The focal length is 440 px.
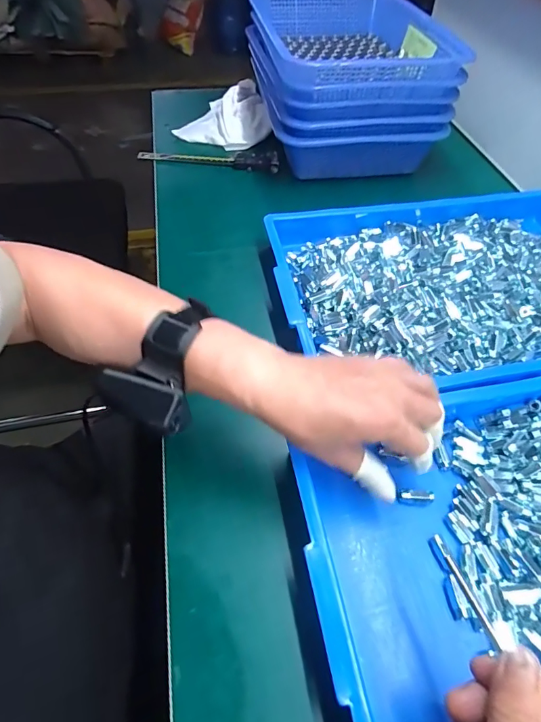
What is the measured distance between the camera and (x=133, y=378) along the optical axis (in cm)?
32.5

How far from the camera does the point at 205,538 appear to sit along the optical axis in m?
0.367

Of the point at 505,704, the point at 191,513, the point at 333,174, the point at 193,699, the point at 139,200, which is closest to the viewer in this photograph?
the point at 505,704

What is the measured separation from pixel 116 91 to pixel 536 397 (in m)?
2.790

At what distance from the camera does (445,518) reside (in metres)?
0.369

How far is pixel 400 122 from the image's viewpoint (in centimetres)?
59.8

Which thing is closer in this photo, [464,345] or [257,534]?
[257,534]

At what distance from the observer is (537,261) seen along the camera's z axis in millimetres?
519

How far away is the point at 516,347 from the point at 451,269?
0.358 ft

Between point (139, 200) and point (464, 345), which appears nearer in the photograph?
point (464, 345)

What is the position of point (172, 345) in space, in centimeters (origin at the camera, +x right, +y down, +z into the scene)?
(-7.0, -1.2, 32.0)

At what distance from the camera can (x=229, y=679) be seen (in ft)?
1.034

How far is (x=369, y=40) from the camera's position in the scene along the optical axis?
0.747 m

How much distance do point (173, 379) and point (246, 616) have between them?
17.9 cm

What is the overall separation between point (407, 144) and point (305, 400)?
51.6 cm

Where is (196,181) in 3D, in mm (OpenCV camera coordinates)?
(-117, -284, 679)

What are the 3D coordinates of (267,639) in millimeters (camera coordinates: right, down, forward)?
(-1, 196, 328)

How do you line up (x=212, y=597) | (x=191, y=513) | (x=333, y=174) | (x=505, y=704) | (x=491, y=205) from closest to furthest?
(x=505, y=704) < (x=212, y=597) < (x=191, y=513) < (x=491, y=205) < (x=333, y=174)

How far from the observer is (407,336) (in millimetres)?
427

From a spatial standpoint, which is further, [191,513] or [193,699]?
[191,513]

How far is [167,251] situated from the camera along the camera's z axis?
0.575 m

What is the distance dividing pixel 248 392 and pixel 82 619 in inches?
8.64

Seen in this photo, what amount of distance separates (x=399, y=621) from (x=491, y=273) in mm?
369
